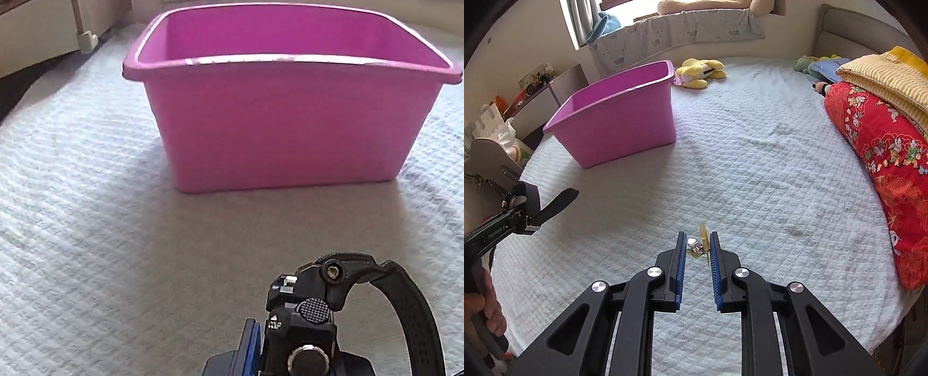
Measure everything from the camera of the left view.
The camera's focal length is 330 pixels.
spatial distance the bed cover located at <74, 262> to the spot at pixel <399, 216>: 40.3 centimetres
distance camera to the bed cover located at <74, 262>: 35.9 centimetres
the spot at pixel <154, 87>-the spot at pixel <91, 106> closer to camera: The spot at pixel <154, 87>
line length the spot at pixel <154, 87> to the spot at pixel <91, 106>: 40.4 centimetres
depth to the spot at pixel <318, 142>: 36.2 centimetres
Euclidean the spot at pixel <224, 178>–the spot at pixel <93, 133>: 29.9 centimetres
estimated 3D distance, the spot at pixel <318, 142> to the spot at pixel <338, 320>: 19.5 centimetres
